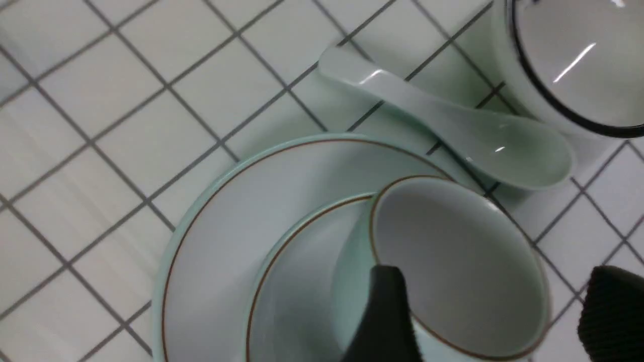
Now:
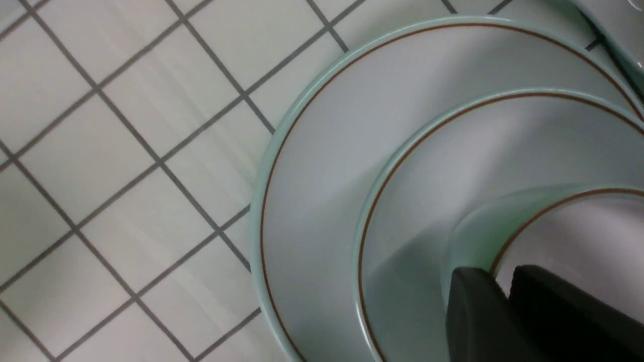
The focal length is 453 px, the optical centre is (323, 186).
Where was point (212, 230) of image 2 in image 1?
[118, 324]
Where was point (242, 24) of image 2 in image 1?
[144, 142]
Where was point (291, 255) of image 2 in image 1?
[190, 342]
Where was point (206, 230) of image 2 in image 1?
[112, 325]
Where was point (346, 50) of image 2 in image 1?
[237, 161]
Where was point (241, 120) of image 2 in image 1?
[144, 223]
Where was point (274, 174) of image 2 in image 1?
[173, 270]
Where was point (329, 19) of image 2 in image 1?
[220, 137]
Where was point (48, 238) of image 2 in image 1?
out of view
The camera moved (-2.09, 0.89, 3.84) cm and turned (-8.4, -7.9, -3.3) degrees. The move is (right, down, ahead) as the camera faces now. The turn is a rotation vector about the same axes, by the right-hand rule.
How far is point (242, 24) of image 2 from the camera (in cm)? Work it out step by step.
In image 1: (144, 142)
Lens distortion: small
Corrected for the turn = (144, 142) rotated by (8.4, 7.9, 3.3) degrees = (214, 68)
Shift in y = 68 - 24 = 44 px
Pixels from centre = 68 - 186 = -118 px
Depth = (focal length * move down - pixels from centre * move ahead) / shift = (453 * 0.89 - (-118) * 3.84) / 44 = (403.17 - (-453.12)) / 44 = 856.29 / 44 = 19.5 cm
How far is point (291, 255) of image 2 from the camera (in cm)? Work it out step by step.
In image 1: (190, 342)
Lens distortion: small
Corrected for the turn = (190, 342) rotated by (8.4, 7.9, 3.3) degrees = (253, 262)
Shift in x = 253 - 291 = -38 px
Pixels from centre = 253 - 323 = -70 px
Depth = (focal length * move right - pixels from centre * move ahead) / shift = (453 * (-2.09) - (-70) * 3.84) / (-38) = (-946.77 - (-268.8)) / (-38) = -677.97 / (-38) = 17.8 cm
